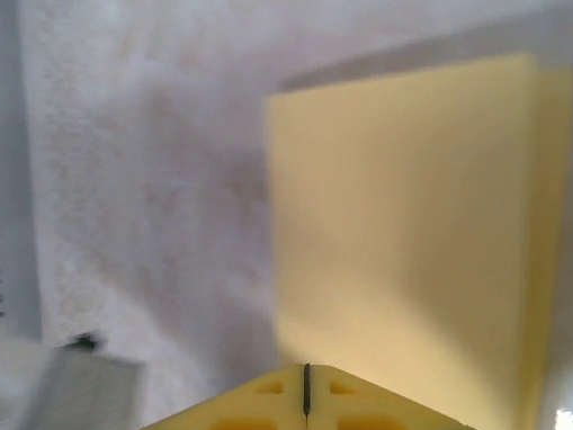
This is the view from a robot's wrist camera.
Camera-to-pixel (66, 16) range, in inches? Approximately 14.6 inches.
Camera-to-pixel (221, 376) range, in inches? Approximately 8.5 inches.
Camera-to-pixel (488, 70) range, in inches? Approximately 4.0 inches.
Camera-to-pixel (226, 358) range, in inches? Approximately 8.2 inches.
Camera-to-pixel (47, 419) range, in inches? Approximately 3.9 inches.
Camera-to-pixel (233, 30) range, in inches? Approximately 7.2 inches.
